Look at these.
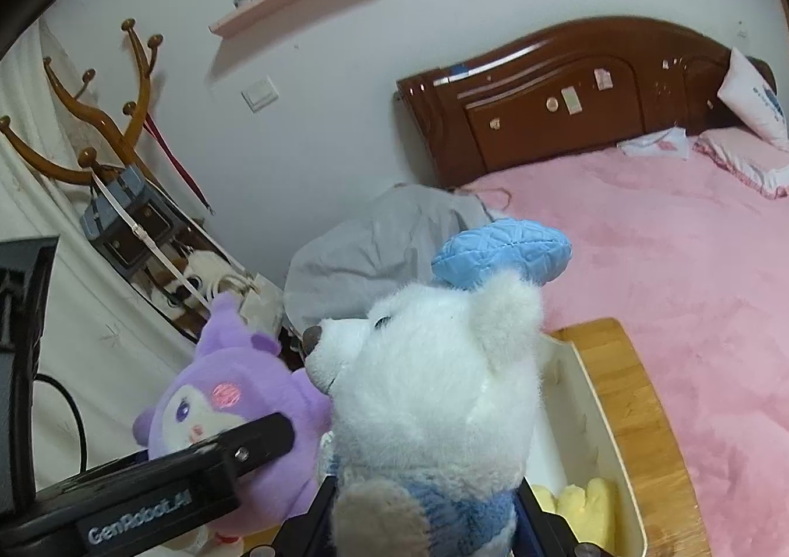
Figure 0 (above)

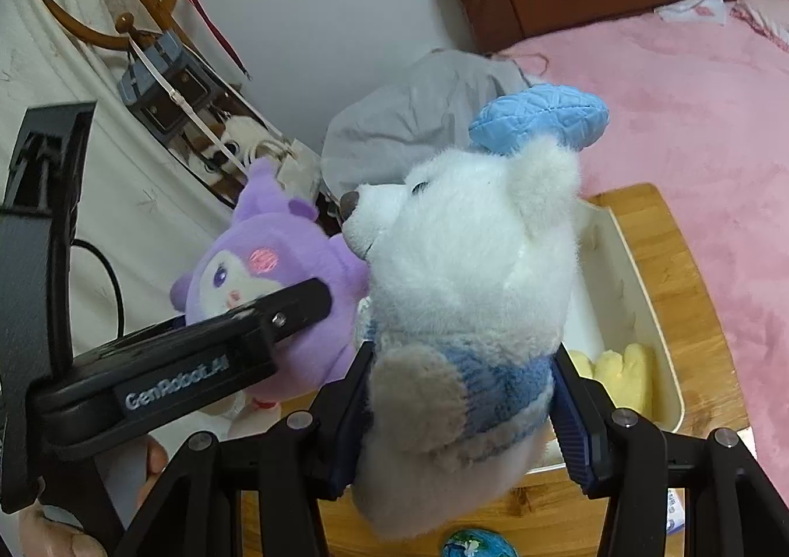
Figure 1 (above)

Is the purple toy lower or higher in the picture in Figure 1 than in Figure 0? Higher.
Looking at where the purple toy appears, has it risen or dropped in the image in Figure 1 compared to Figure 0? Risen.
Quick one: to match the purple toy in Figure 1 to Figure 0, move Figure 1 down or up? Down.
